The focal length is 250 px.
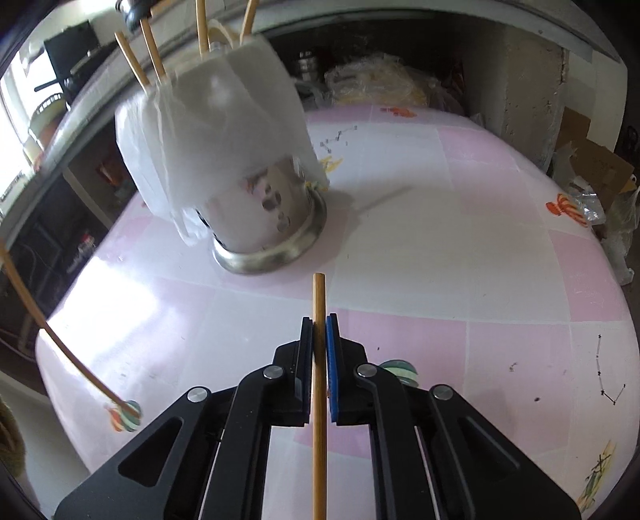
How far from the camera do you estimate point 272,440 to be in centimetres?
12.4

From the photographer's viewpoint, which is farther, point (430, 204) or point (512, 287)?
point (430, 204)

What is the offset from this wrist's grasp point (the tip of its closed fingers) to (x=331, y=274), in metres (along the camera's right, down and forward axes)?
(0.010, -0.029, 0.058)

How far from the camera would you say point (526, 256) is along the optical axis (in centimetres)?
15.1

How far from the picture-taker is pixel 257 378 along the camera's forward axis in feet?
0.241

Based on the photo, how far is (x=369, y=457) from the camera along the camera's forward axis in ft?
0.353

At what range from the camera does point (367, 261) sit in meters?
0.186

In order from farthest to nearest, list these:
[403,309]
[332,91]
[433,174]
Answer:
[332,91] > [433,174] > [403,309]

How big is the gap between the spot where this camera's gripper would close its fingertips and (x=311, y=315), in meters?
0.042

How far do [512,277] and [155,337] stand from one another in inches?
12.23

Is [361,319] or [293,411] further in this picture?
[361,319]

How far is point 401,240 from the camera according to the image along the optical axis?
190mm

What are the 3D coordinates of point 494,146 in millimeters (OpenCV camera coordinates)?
(243, -161, 243)

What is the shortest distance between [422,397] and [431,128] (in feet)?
1.143

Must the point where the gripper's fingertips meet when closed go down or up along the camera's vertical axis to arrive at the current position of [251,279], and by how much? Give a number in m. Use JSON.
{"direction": "up", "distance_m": 0.024}

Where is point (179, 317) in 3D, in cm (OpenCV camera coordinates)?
(-12.5, 4.8, 19.5)

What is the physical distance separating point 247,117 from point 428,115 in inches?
13.17

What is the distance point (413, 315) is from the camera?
6.04 inches

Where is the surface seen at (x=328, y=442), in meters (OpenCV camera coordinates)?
(0.006, 0.106, 0.119)

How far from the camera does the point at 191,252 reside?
0.241 metres

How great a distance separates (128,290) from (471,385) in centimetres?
34.8

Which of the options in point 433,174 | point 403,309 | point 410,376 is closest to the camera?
point 410,376

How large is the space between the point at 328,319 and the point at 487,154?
292 mm

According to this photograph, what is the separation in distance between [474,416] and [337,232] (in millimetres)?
176

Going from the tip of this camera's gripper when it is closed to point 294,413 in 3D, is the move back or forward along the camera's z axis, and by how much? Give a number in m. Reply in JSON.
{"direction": "back", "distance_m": 0.065}

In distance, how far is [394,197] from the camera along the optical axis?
0.719 ft

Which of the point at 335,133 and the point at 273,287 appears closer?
the point at 273,287
